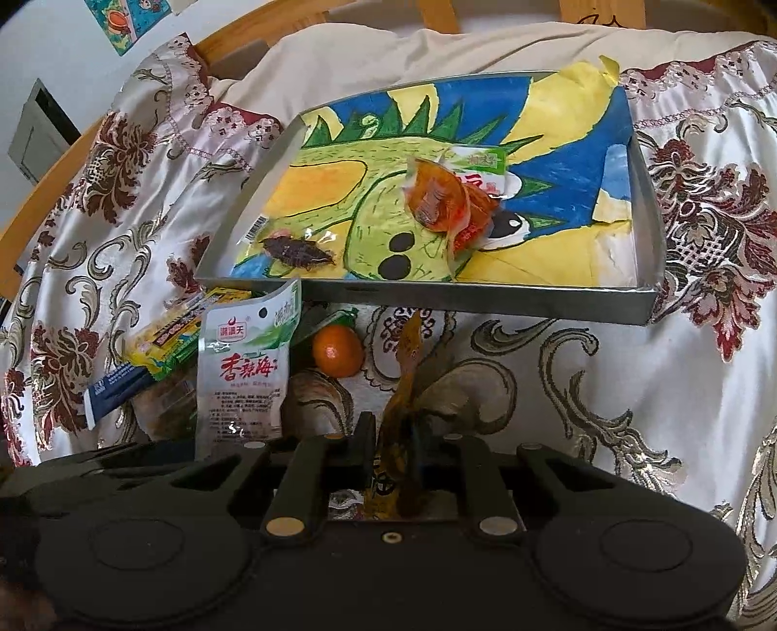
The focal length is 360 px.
Input: Not the length, the width: how wide is the tangerine? Measure in millimeters.
Output: 32 millimeters
Input: Which of the orange packet and the floral cloth is at the front, depth-wise?
Output: the floral cloth
Input: Depth to the grey tray, please. Measure in millimeters.
Output: 166 millimeters
Input: How far does the camera sit from the tangerine? Measure in millimeters.
Output: 217 millimeters
